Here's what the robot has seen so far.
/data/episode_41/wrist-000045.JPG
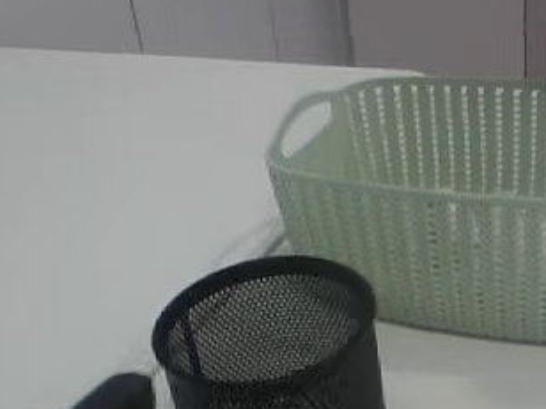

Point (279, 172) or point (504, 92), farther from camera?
point (504, 92)
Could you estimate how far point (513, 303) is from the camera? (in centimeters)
43.0 cm
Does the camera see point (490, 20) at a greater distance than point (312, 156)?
yes
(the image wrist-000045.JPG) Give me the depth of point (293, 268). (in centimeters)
36.4 cm
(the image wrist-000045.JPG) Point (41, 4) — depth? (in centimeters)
120.7 cm
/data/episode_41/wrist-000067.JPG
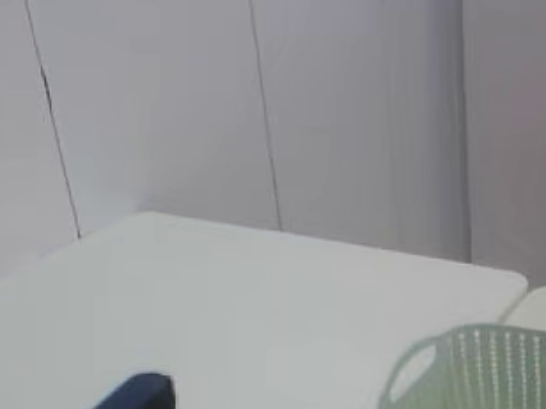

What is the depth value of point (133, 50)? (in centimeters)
121.9 cm
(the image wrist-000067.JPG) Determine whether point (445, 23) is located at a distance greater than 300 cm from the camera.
no
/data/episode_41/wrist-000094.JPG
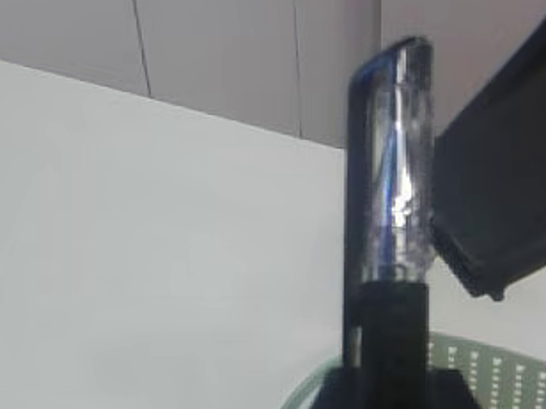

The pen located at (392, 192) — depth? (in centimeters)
12.1 cm
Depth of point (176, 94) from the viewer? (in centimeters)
132.9 cm
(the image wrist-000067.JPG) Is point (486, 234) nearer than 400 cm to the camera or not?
yes
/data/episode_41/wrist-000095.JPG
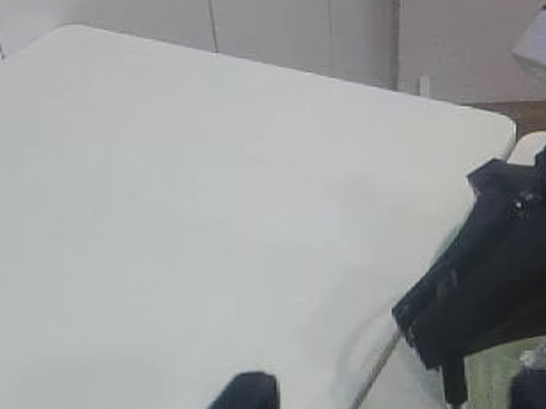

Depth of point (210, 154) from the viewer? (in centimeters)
88.2 cm
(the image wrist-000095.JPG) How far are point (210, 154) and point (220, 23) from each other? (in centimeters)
61.2 cm
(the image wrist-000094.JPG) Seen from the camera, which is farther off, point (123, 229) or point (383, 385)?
point (123, 229)
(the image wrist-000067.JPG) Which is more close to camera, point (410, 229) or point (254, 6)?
point (254, 6)
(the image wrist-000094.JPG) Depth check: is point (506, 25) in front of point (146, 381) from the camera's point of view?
no
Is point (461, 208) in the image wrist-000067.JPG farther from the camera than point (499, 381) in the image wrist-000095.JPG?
yes
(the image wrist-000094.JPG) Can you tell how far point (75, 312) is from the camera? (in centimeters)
60.0 cm
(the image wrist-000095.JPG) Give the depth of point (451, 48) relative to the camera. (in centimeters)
206.8 cm
